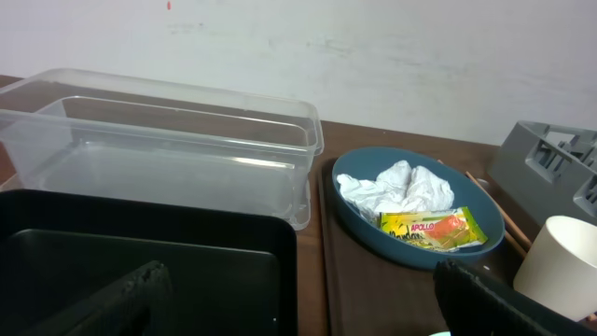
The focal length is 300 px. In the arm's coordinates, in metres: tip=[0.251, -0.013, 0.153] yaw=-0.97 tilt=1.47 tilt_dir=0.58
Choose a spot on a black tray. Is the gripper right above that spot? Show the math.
Black tray: pixel (77, 239)
Spot straight below the gripper: below the picture
Offset right in the picture ≈ -0.183 m
Offset up in the picture ≈ 0.142 m
Picture right, in the arm's axes = (cos(yaw), sin(yaw)) = (cos(-0.97), sin(-0.97)) = (0.565, -0.825)
Picture up, in the arm's axes = (-sin(yaw), cos(yaw)) = (0.825, 0.565)
Move = offset right × picture right + offset up × picture up = -0.183 × (0.565, -0.825) + 0.142 × (0.825, 0.565) = (0.014, 0.231) m
New position = tip + move = (0.251, -0.013) + (0.014, 0.231) = (0.265, 0.218) m
Distance to move = √(0.014² + 0.231²) = 0.231 m
Lined up (within 0.02 m)? 0.231 ≥ 0.02, so no
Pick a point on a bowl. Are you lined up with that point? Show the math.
Bowl: pixel (364, 162)
Spot straight below the gripper: below the picture
Offset right in the picture ≈ 0.116 m
Offset up in the picture ≈ 0.309 m
Picture right, in the arm's axes = (cos(yaw), sin(yaw)) = (cos(-0.97), sin(-0.97)) = (0.565, -0.825)
Picture up, in the arm's axes = (-sin(yaw), cos(yaw)) = (0.825, 0.565)
Move = offset right × picture right + offset up × picture up = 0.116 × (0.565, -0.825) + 0.309 × (0.825, 0.565) = (0.320, 0.079) m
New position = tip + move = (0.251, -0.013) + (0.320, 0.079) = (0.571, 0.066) m
Distance to move = √(0.320² + 0.079²) = 0.330 m
Lined up (within 0.02 m)? 0.330 ≥ 0.02, so no
